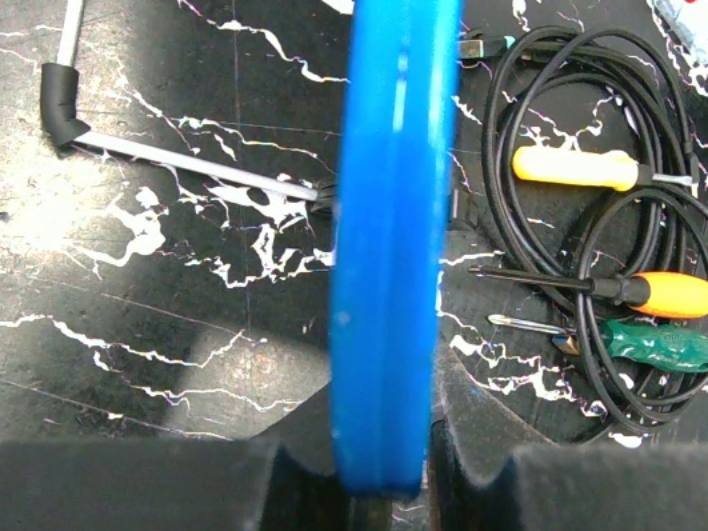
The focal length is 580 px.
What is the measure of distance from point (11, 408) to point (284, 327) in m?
0.096

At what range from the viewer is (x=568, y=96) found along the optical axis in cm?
31.8

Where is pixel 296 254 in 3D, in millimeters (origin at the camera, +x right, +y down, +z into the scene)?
(-23, -5, 245)

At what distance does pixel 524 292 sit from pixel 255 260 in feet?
0.472

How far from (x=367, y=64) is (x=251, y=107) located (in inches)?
7.77

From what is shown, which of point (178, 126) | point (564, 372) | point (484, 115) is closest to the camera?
point (178, 126)

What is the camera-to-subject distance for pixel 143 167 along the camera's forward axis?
8.69 inches

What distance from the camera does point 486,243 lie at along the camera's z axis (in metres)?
0.288

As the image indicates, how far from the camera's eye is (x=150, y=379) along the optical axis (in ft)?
0.719

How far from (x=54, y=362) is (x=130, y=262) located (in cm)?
4.2

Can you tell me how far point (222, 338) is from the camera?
231mm

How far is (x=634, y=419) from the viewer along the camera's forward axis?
1.084ft

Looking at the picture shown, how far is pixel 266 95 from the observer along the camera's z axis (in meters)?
0.241

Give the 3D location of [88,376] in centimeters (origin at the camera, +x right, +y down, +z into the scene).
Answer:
(-9.2, 3.9, 21.1)

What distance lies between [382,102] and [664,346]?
31.7cm

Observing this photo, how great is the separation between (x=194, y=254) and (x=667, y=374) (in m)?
0.290

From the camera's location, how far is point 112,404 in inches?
8.41

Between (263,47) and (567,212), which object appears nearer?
(263,47)

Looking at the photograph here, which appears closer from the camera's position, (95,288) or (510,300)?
(95,288)

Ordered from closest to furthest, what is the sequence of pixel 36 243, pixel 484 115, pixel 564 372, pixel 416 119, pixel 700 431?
pixel 416 119, pixel 36 243, pixel 484 115, pixel 564 372, pixel 700 431

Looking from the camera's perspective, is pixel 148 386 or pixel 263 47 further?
pixel 263 47

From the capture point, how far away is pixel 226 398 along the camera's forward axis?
0.230 m

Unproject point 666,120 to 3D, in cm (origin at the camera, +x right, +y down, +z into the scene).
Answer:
(19.4, -9.0, 33.7)
